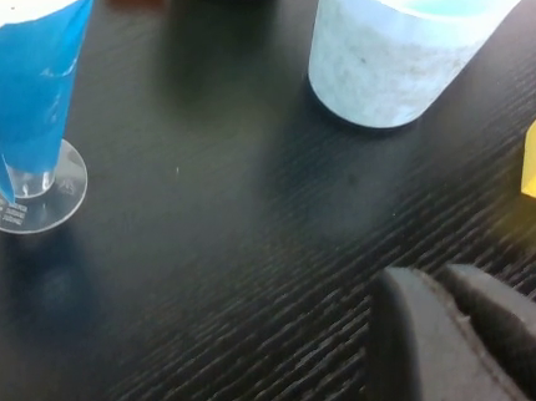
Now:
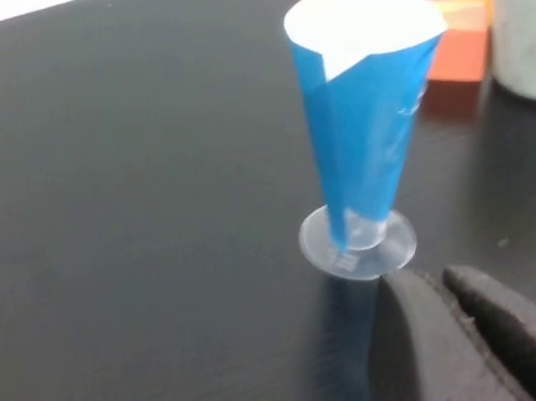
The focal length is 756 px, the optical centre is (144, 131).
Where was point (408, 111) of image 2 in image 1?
[64, 71]
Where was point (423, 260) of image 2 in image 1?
[95, 200]
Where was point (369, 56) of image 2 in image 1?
[6, 25]
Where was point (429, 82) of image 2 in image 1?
out of view
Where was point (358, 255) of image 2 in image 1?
[28, 205]
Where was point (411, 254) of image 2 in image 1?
[83, 194]
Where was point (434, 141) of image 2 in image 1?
[116, 46]
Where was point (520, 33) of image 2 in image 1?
out of view
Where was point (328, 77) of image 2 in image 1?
out of view
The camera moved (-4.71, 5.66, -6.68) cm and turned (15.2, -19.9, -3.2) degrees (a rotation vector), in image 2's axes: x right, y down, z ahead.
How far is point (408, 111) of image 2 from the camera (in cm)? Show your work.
In image 1: (64, 71)
Lens distortion: small
With the camera's turn undone = (64, 71) rotated by (-15.2, 19.9, 3.2) degrees = (331, 279)
Shift in y = 279 - 111 = 168 px
Pixels from centre = 279 - 131 = 148 px
Depth = (focal length * move down - pixels from centre * move ahead) / shift = (756 * 5.66 - 148 * (-6.68)) / 168 = (4278.96 - (-988.64)) / 168 = 5267.6 / 168 = 31.4 cm
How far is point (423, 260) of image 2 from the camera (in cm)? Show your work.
In image 1: (95, 200)
Lens distortion: small
With the camera's turn undone = (95, 200) rotated by (-15.2, 19.9, 3.2) degrees = (360, 426)
Shift in y = 426 - 260 = 166 px
Pixels from centre = 426 - 131 = 295 px
Depth = (focal length * move down - pixels from centre * move ahead) / shift = (756 * 5.66 - 295 * (-6.68)) / 166 = (4278.96 - (-1970.6)) / 166 = 6249.56 / 166 = 37.6 cm
